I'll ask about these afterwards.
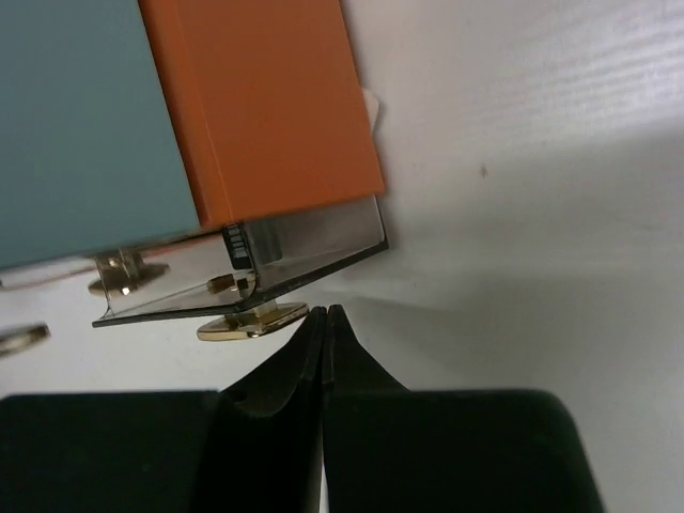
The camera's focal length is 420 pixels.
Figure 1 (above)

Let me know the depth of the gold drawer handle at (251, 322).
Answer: Depth: 13.3 cm.
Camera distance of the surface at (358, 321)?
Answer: Somewhere near 16.7 cm.
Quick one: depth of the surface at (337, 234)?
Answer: The camera is 14.5 cm from the surface at (337, 234).
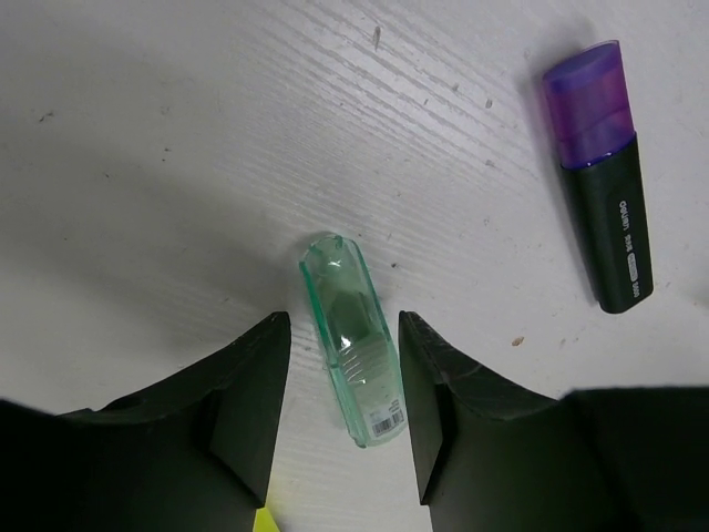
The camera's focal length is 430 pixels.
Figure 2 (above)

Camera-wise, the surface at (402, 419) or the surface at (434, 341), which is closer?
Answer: The surface at (434, 341) is closer.
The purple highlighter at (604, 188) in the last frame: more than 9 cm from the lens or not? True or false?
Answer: True.
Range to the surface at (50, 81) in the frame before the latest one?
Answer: Roughly 6.6 cm from the viewpoint.
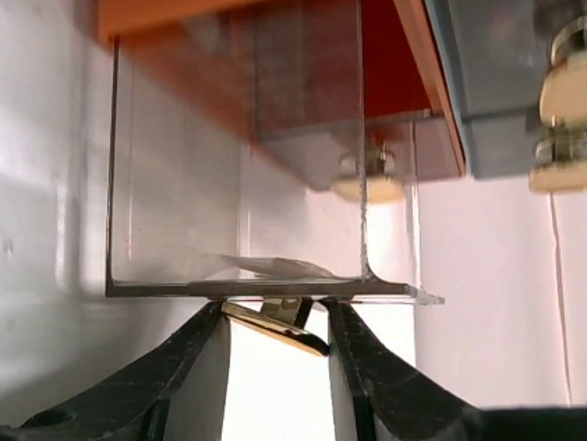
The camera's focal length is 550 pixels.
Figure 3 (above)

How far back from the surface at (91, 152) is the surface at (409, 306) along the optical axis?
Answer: The surface at (409, 306) is 40.4 cm farther back.
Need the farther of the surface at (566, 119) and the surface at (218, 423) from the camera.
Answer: The surface at (566, 119).
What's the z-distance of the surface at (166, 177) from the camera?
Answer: The surface at (166, 177) sits about 15.8 cm away.
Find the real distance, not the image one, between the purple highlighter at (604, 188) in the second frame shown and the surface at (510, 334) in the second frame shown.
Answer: They're about 6.8 cm apart.
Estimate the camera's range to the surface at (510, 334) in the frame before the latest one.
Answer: The camera is 18.3 cm from the surface at (510, 334) in the frame before the latest one.
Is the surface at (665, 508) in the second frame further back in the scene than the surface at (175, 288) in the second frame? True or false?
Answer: False.
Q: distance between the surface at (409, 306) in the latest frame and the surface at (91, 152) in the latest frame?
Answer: They're about 44.6 cm apart.
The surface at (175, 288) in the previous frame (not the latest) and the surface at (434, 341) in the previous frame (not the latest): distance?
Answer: Estimated: 8.2 cm.
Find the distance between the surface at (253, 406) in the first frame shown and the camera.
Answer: About 6.5 cm from the camera.
